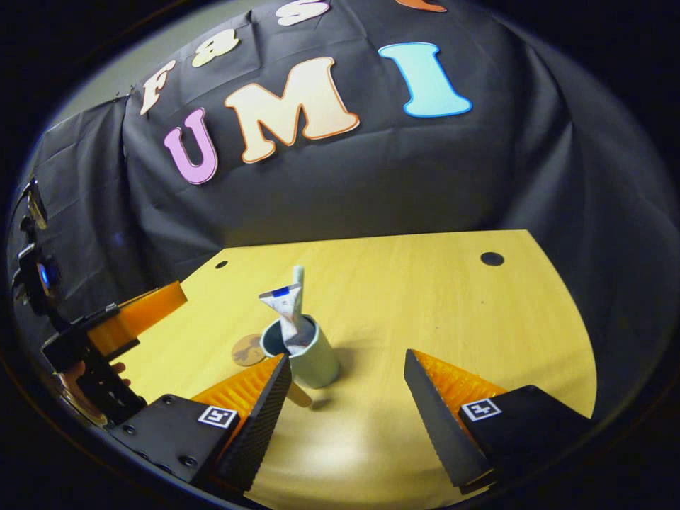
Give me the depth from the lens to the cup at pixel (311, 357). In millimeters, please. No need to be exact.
229mm

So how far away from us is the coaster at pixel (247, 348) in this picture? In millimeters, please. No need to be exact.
357mm

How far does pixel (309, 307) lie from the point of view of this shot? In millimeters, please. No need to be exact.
430mm

